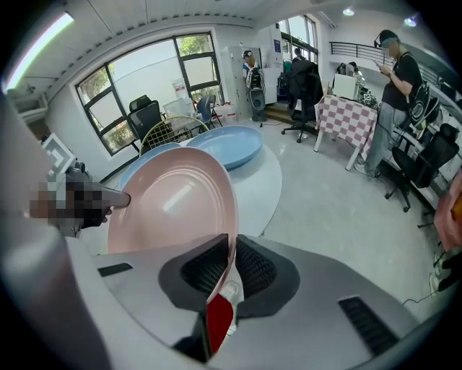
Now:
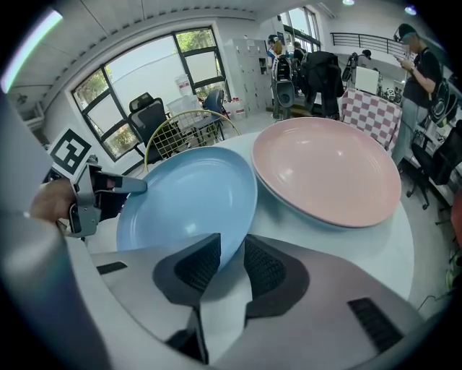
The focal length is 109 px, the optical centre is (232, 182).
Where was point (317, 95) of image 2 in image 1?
[298, 102]
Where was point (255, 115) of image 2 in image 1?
[245, 119]
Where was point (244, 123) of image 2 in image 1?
hidden
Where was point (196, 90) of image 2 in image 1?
[192, 93]
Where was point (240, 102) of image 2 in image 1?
[232, 107]
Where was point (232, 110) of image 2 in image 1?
[224, 113]
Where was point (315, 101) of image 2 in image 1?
[295, 107]
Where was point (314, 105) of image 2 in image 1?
[295, 111]
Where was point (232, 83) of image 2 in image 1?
[225, 88]
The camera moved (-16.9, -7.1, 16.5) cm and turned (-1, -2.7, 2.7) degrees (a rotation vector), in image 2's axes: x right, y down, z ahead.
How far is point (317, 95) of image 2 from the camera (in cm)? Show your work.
In image 1: (298, 102)
Lens distortion: too large to triangulate
Estimated depth ≈ 94.6 cm
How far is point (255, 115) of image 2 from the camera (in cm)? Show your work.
In image 1: (245, 119)
Lens distortion: too large to triangulate
Estimated depth ≈ 236.9 cm
